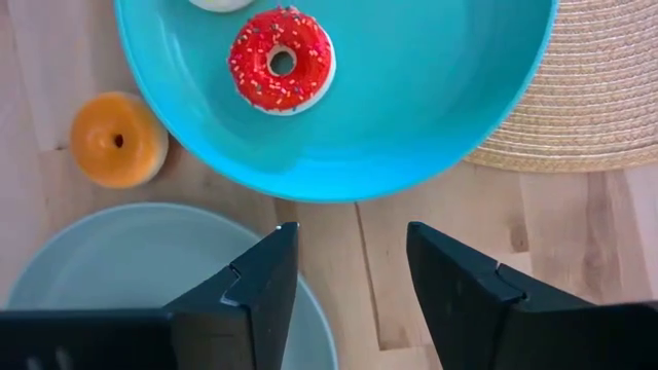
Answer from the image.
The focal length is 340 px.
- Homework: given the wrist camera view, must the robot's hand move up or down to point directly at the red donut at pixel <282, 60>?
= up
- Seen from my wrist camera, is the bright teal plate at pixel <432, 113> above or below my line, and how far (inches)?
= up by 1.2
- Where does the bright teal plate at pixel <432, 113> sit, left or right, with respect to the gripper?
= right
